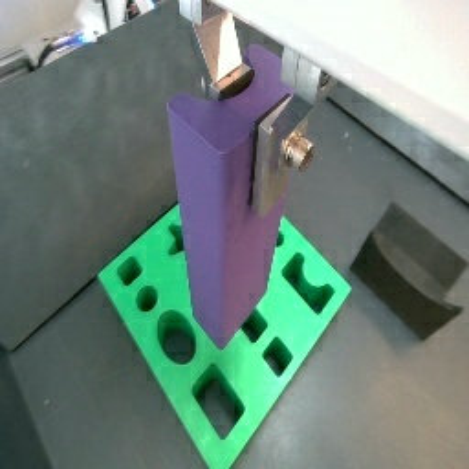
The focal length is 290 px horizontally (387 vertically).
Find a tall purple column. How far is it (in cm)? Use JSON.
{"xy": [228, 248], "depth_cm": 15.5}
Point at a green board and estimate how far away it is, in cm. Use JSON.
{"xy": [220, 398], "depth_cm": 34.7}
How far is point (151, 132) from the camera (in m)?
0.43
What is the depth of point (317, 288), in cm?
36.7
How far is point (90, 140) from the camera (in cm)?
39.2
